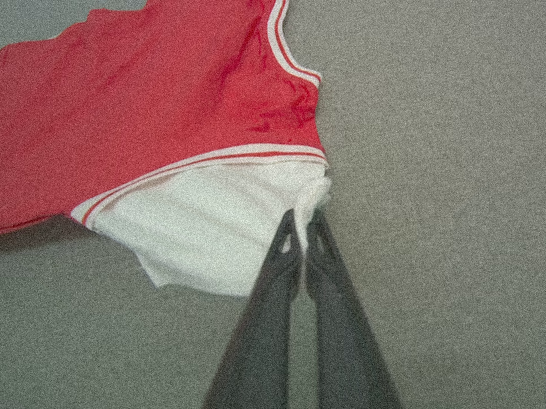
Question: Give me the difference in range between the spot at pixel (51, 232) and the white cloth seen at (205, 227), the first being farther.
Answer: 8.4 centimeters

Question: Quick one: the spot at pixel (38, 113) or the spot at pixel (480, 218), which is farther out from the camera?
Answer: the spot at pixel (38, 113)

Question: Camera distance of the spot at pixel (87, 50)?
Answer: 31.6 centimeters

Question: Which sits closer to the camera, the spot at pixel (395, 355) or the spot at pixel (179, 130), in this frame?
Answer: the spot at pixel (395, 355)

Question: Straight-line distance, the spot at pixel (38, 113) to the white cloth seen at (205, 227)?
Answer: 25.9 centimeters

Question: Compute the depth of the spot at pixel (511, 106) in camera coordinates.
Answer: 18.2 centimeters

